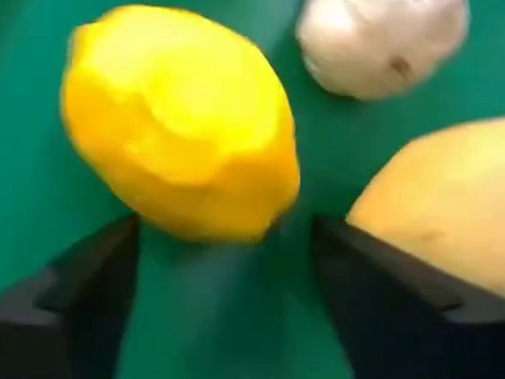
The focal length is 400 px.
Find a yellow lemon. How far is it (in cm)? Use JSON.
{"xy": [179, 117], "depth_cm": 7.5}
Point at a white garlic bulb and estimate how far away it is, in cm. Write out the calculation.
Location: (385, 15)
Edges: (300, 18), (468, 18)
Apparent span = 468 - 300 = 168 px
Real span ~ 4.5 cm
Depth = focal length * real span / apparent span = 400 * 4.5 / 168 = 10.7 cm
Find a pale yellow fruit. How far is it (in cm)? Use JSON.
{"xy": [473, 199], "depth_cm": 7.5}
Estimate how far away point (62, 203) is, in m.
0.115
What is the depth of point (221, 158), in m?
0.076
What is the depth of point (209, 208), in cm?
8.2
